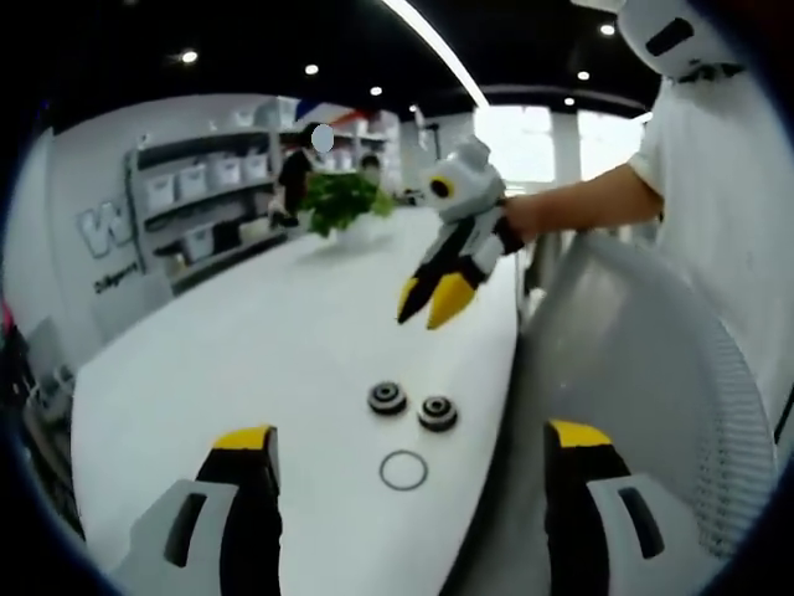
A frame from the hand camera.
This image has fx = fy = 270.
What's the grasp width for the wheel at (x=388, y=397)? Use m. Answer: 0.04 metres.
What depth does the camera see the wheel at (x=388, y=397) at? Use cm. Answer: 28 centimetres.
